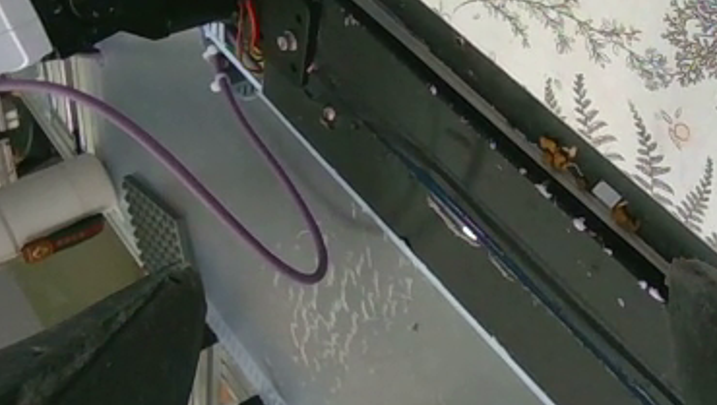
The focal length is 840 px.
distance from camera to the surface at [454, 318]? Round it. I'd say 0.53 metres.
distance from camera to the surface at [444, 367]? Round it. I'd say 0.57 metres.
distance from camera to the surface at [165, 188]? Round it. I'd say 0.89 metres.
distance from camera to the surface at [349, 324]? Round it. I'd say 0.66 metres.
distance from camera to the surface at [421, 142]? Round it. I'd say 0.49 metres.
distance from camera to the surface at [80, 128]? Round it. I'd say 1.07 metres.
